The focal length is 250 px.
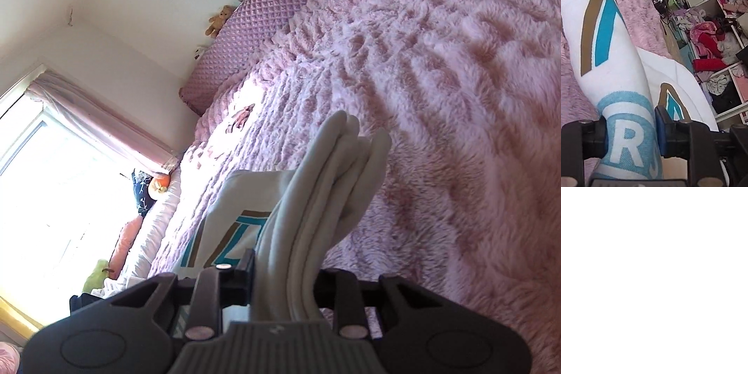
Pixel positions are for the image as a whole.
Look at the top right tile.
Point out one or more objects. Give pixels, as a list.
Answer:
- folded white sweatshirt [596,15]

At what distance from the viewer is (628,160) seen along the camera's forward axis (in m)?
0.106

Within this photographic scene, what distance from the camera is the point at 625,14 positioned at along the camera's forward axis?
62.2cm

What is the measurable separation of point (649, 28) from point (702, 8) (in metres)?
1.938

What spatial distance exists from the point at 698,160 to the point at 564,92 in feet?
0.782

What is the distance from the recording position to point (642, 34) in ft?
2.114

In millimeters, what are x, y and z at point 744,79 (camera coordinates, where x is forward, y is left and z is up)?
(2073, -788, 102)

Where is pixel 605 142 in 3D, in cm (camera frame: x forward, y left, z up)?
(10.6, 2.1, -2.2)

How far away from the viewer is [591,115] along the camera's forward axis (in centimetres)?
31.5

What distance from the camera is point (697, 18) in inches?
96.04

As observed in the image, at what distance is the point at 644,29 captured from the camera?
2.226ft

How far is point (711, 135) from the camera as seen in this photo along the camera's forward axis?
3.75 inches

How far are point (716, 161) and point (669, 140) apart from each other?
0.030 m

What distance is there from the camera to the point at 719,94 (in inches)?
83.86
